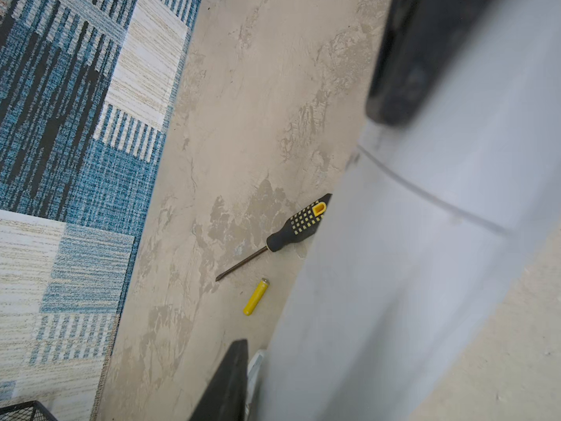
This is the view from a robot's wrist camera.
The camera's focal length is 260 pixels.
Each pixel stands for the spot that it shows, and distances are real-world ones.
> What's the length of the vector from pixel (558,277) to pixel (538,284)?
0.5 in.
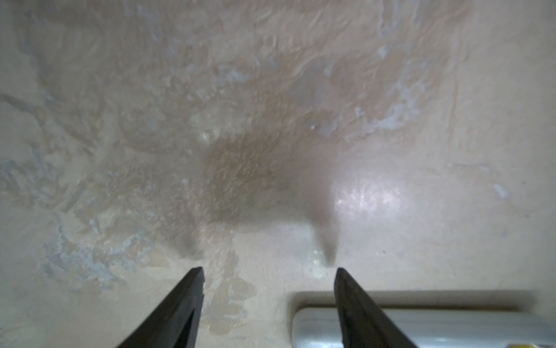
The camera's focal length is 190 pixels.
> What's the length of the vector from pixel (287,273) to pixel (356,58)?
3.9 in.
